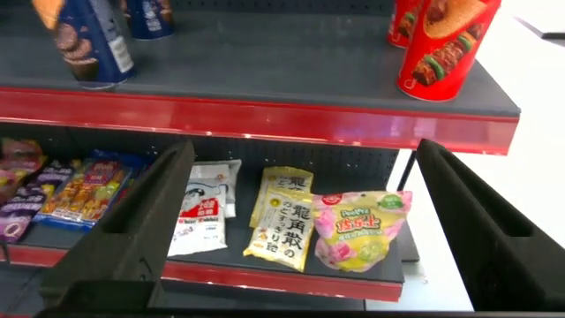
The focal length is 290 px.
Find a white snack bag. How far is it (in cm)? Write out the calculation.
Location: (199, 235)
Edges: (197, 252), (200, 166)
Size in pixels = √((200 − 197)² + (252 − 166)²) = 86 px
Real size ≈ 20.7 cm
Distance = focal length × real size ÷ size in pixels = 290 × 20.7 ÷ 86 = 69.8 cm
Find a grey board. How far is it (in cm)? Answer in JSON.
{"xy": [306, 58], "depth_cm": 38.2}
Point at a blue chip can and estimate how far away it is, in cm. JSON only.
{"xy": [147, 13], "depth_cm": 41.1}
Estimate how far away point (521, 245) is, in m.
0.076
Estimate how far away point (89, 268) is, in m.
0.068
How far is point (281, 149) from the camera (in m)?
0.768
